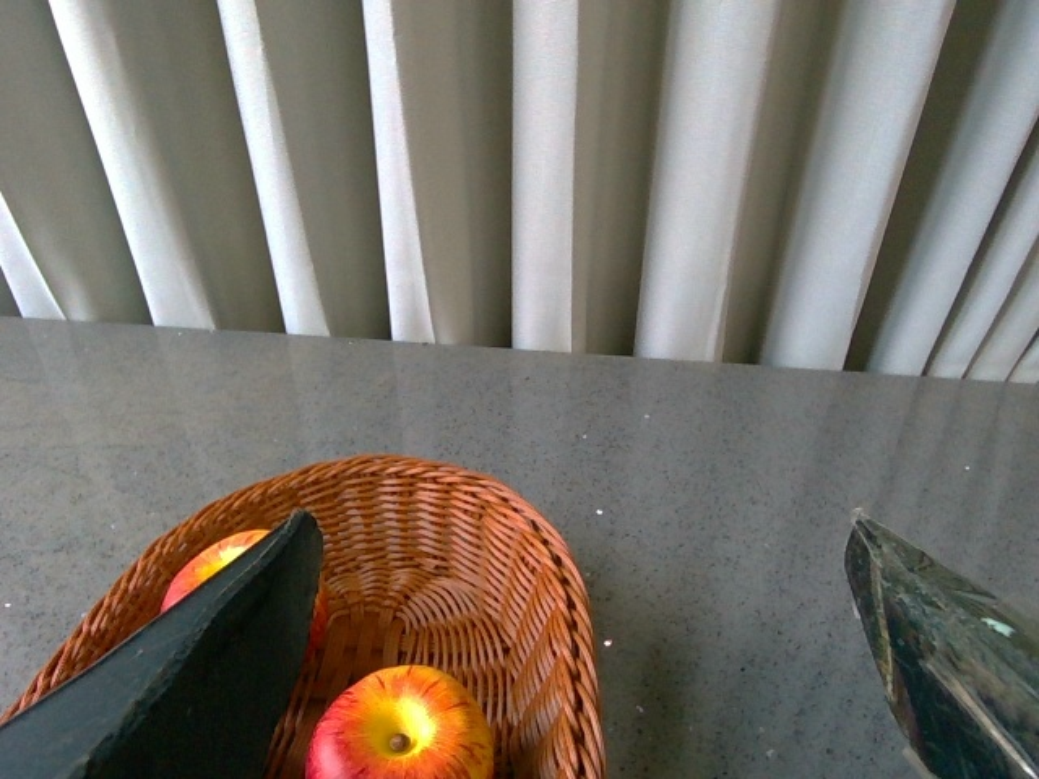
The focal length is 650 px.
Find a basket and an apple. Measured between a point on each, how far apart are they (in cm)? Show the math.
Basket: at (448, 576), depth ≈ 39.4 cm
Apple: at (406, 723), depth ≈ 24.9 cm
Offset across the image ≈ 1.7 cm
Depth offset = 39.4 - 24.9 = 14.5 cm
Total distance = √(offset across the image² + depth offset²) = √(1.7² + 14.5²) = 14.6 cm
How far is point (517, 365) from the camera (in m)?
0.651
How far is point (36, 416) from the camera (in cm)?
56.8
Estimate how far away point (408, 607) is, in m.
0.372
